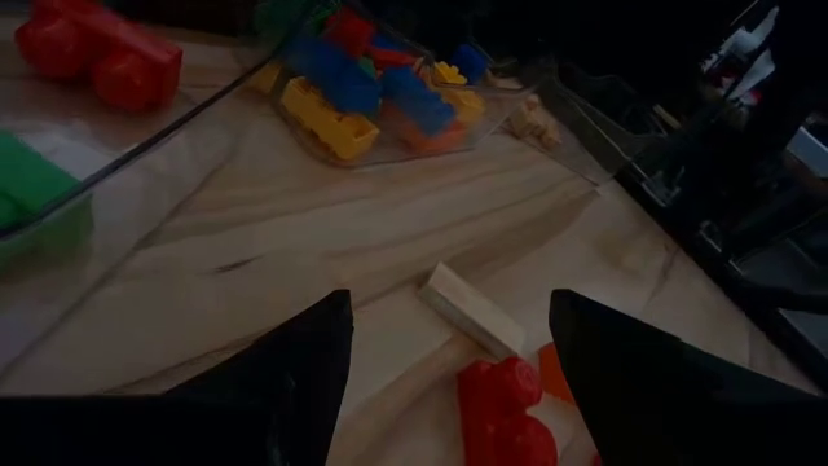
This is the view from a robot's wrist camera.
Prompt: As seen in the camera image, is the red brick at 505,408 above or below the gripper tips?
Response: below

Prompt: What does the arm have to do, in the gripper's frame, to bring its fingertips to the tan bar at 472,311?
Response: right: 2.6 centimetres, down: 8.5 centimetres, forward: 14.7 centimetres

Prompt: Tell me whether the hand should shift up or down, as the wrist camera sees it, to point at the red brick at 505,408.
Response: down

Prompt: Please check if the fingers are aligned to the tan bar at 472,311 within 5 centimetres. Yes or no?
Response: no

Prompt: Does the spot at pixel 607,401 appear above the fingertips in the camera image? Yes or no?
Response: no

